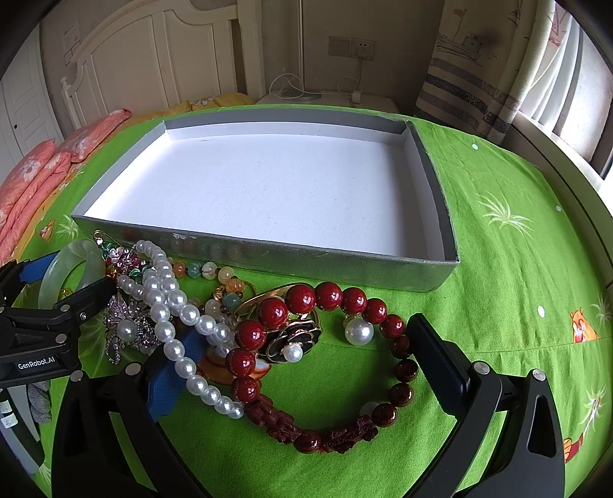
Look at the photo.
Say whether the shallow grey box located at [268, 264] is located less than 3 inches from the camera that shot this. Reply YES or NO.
NO
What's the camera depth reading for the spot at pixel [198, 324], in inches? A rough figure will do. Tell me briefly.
It's about 3 inches away.
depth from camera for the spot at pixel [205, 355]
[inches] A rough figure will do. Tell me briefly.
Maybe 4 inches.
